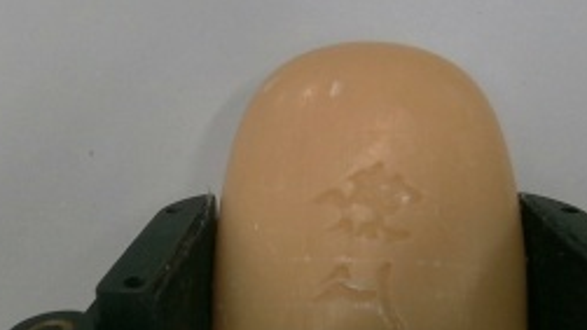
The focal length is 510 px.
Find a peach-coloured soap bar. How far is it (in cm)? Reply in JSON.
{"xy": [370, 275], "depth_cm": 7.6}
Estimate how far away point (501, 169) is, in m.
0.09
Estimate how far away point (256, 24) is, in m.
0.13
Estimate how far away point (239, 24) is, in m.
0.13
